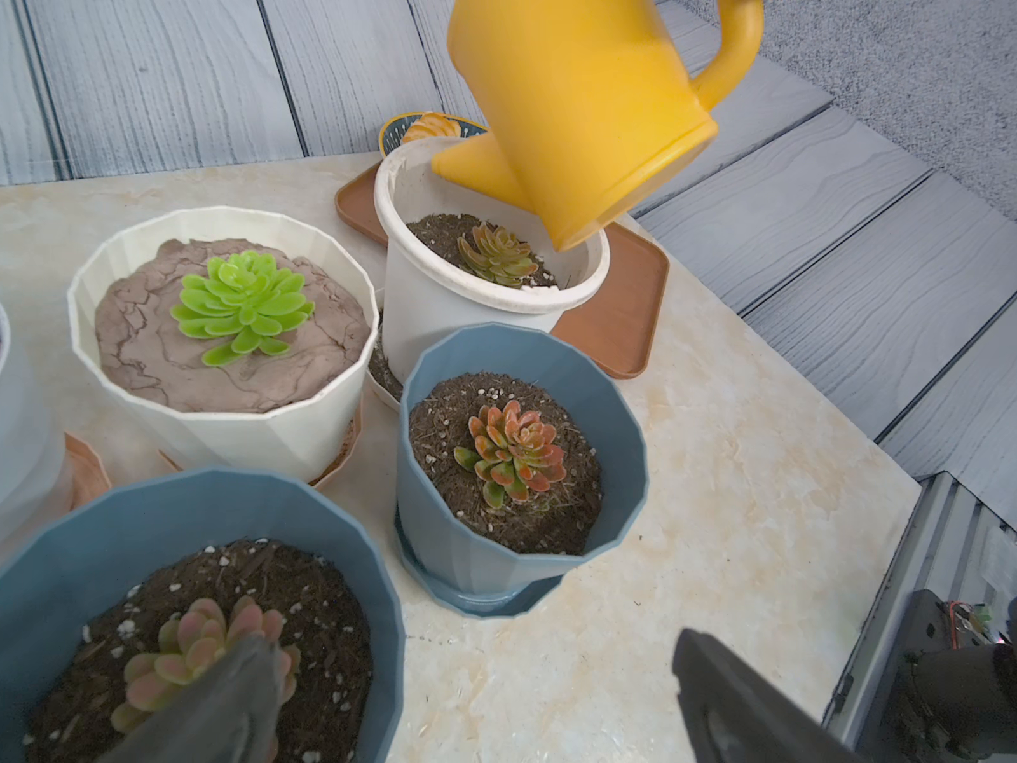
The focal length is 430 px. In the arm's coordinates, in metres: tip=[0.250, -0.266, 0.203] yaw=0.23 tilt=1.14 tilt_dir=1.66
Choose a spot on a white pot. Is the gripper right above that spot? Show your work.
White pot: pixel (468, 301)
Spot straight below the gripper: (404, 686)
Error right in the picture: about 0.021 m
Error up in the picture: about 0.183 m
Picture right, in the arm's axes = (cos(yaw), sin(yaw)) = (cos(0.23), sin(0.23)) = (0.974, 0.228)
Picture up, in the arm's axes = (-sin(yaw), cos(yaw)) = (-0.228, 0.974)
Move = error right * picture right + error up * picture up = 0.021 * (0.974, 0.228) + 0.183 * (-0.228, 0.974) = (-0.021, 0.183) m
New position = tip + move = (0.250, -0.266) + (-0.021, 0.183) = (0.229, -0.083) m
Length of the move = sqrt((-0.021)^2 + 0.183^2) = 0.184 m
Lined up (within 0.02 m)? 0.184 >= 0.02, so no
